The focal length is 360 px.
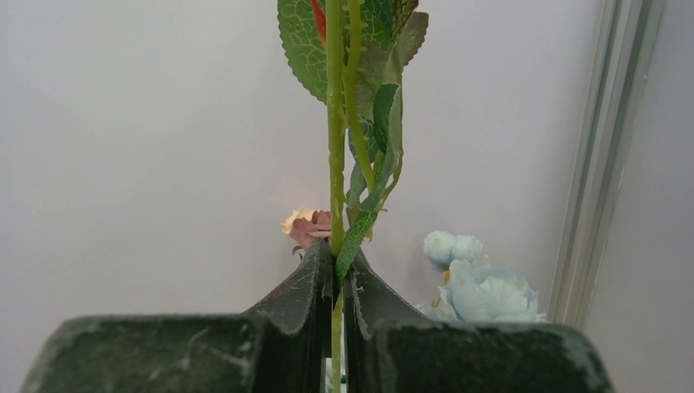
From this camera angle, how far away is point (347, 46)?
99 millimetres

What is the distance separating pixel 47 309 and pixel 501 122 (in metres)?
0.57

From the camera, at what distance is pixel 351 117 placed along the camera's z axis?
10.4cm

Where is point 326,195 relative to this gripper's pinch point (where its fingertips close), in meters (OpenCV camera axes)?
(-0.020, -0.025, 0.246)

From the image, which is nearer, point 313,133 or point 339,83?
point 339,83

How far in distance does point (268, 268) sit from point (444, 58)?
30.4cm

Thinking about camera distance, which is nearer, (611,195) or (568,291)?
(611,195)

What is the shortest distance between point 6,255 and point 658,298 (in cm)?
68.4

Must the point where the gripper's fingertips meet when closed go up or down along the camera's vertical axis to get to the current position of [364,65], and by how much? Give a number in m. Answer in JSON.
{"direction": "up", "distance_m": 0.060}

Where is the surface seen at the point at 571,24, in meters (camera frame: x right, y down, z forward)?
(0.224, -0.174, 0.348)

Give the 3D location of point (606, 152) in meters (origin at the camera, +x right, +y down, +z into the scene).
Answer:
(0.271, -0.048, 0.366)

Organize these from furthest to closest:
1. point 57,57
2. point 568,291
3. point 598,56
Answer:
point 568,291 → point 598,56 → point 57,57

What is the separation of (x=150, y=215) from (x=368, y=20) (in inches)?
14.57

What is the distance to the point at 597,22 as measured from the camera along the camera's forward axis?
1.148 ft

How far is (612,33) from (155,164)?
0.48 metres

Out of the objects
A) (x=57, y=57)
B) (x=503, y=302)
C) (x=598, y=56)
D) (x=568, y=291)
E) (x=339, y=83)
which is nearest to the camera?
(x=339, y=83)

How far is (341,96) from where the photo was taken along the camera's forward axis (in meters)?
0.10

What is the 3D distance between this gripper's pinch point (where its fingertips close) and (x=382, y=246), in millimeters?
283

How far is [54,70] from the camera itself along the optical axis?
0.33 meters

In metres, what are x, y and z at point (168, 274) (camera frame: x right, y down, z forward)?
(-0.213, 0.090, 0.419)

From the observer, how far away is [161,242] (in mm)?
403

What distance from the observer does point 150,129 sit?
35.5 cm

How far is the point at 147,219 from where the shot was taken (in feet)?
1.28

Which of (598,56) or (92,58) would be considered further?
(598,56)

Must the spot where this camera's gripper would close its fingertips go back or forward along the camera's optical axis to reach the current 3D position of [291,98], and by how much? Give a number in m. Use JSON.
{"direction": "forward", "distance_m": 0.206}

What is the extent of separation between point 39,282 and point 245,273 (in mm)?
240

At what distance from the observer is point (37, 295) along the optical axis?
0.42 m
